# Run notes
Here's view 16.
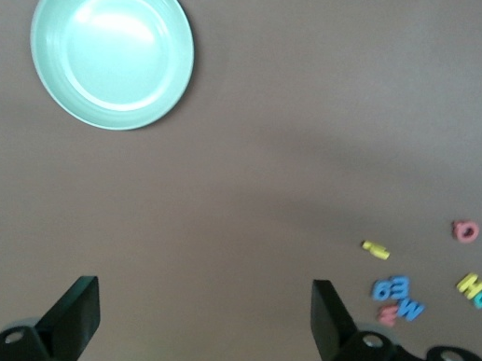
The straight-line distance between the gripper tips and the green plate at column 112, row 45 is 39.3cm.
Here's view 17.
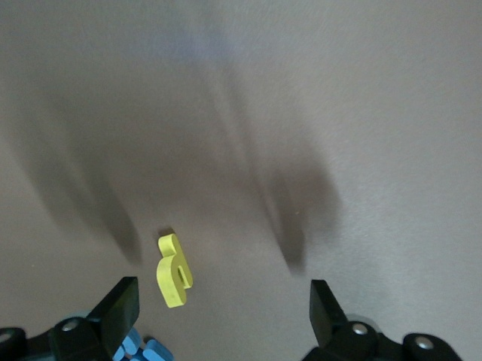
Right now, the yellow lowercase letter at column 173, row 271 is 3.3cm from the gripper tips.
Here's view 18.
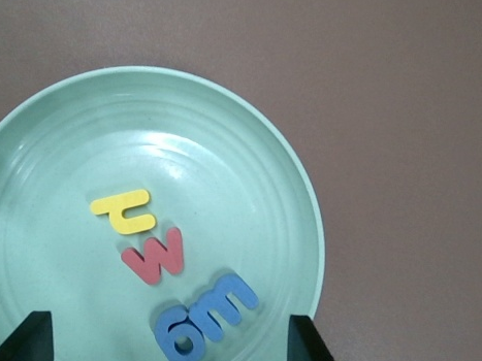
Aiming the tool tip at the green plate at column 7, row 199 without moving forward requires 9.6cm left and 4.7cm up.
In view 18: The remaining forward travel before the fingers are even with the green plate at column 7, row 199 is 6.3cm.
